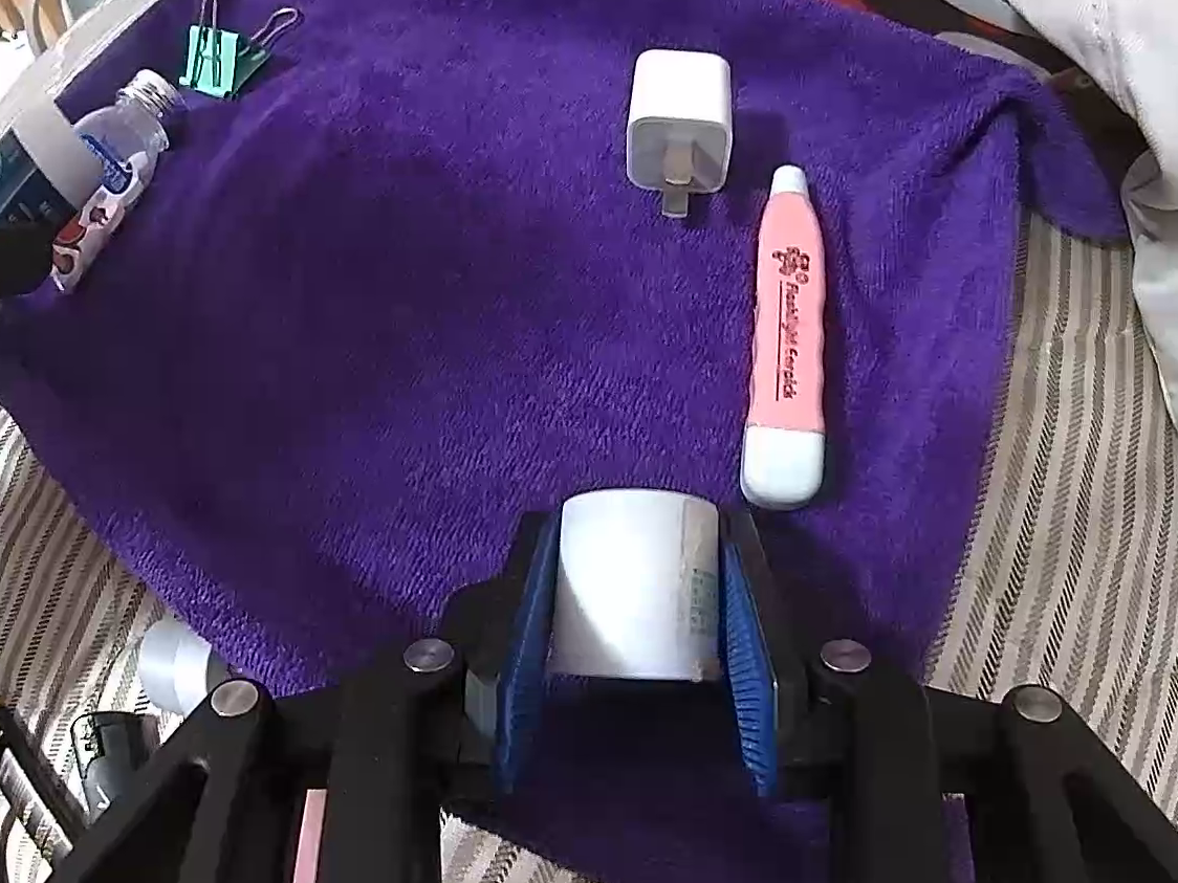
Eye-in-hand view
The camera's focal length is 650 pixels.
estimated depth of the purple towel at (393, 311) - 151 millimeters
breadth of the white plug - 25 millimeters
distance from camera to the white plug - 150 millimeters
